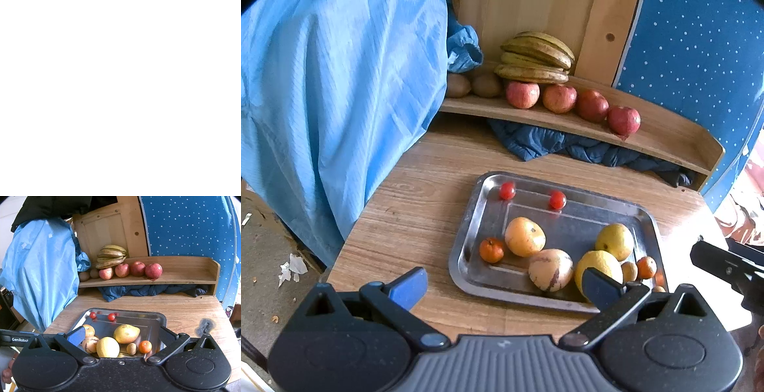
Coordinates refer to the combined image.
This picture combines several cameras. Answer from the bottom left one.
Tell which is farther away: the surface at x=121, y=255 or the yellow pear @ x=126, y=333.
surface at x=121, y=255

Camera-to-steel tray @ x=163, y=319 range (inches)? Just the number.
12.6

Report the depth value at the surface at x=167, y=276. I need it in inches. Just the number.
17.1

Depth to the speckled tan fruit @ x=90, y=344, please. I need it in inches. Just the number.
10.5

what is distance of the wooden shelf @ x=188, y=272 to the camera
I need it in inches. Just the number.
16.6

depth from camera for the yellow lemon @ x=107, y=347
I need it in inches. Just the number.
9.5

